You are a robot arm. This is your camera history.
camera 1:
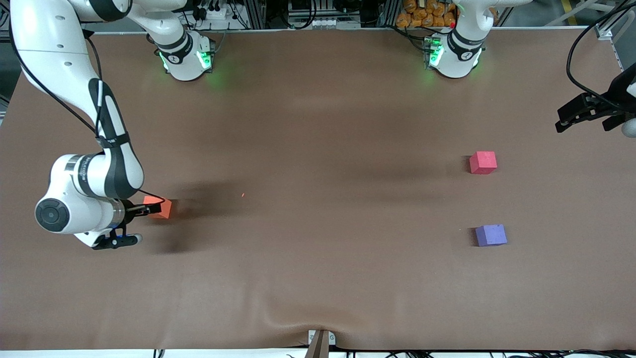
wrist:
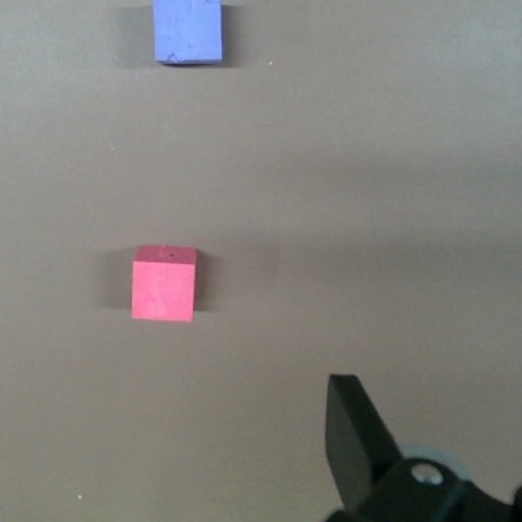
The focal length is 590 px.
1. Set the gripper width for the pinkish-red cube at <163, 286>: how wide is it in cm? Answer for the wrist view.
about 6.2 centimetres
